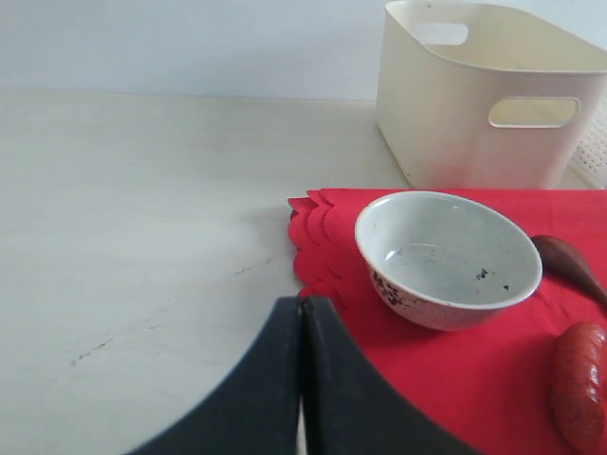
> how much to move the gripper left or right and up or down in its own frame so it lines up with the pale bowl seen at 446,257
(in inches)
4.5 in to the right, 3.8 in down
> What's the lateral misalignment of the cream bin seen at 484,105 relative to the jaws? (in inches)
5.9 in to the right
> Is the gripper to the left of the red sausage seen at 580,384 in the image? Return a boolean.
True
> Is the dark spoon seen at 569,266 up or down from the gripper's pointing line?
Down
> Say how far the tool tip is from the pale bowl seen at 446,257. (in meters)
0.277 m
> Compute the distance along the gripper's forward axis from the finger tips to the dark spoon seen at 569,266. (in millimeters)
230 mm
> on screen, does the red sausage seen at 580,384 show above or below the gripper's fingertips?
Below
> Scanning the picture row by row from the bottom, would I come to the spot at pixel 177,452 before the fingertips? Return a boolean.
True
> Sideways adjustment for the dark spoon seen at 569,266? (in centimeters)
20.9 cm to the right
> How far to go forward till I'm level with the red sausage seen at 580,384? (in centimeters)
11.4 cm
